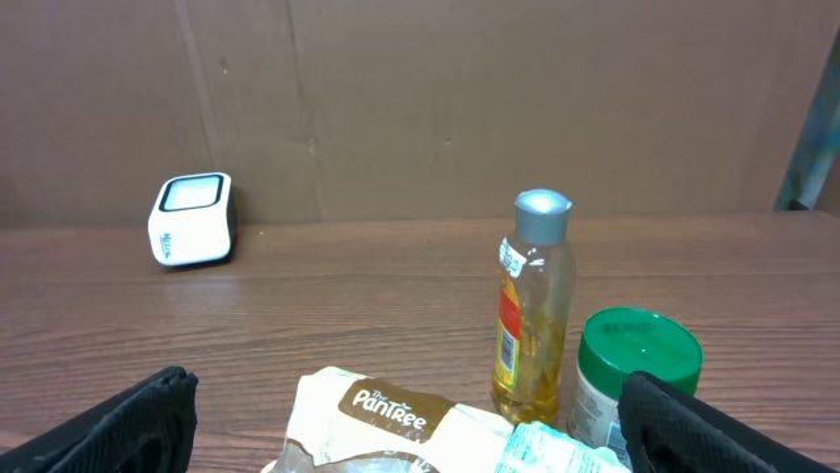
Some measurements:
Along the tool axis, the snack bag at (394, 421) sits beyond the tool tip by 0.13 m.
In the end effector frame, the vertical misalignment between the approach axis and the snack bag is 0.16 m down.
